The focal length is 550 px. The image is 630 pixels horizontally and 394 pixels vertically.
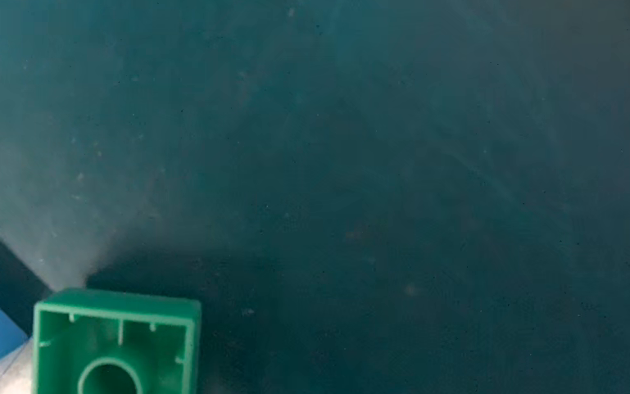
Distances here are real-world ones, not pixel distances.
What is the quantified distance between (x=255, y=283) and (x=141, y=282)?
0.026 m

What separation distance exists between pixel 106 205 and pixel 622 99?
0.106 m

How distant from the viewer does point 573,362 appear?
0.134 metres

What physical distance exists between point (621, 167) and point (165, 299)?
3.68 inches

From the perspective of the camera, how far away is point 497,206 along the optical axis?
0.132 metres

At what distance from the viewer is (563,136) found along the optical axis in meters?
0.134

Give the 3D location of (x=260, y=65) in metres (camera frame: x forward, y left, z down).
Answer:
(0.126, 0.013, -0.027)

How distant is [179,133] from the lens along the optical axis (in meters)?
0.123

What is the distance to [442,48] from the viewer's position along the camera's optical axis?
0.429 feet

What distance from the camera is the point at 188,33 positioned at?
12.4 centimetres

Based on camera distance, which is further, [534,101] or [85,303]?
[534,101]

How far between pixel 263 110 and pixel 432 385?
0.066 m

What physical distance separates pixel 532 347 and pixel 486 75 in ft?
0.174

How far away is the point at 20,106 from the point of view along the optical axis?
0.387 ft

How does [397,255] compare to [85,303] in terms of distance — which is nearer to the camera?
[85,303]

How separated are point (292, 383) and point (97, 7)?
0.300 feet

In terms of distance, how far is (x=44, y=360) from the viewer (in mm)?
96

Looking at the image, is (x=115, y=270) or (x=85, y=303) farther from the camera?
(x=115, y=270)

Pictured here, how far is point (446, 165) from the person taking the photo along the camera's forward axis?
131 mm

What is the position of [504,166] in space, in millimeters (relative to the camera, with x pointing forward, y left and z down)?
(132, -35, -5)

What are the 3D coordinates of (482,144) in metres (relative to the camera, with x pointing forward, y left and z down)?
(0.132, -0.031, -0.010)
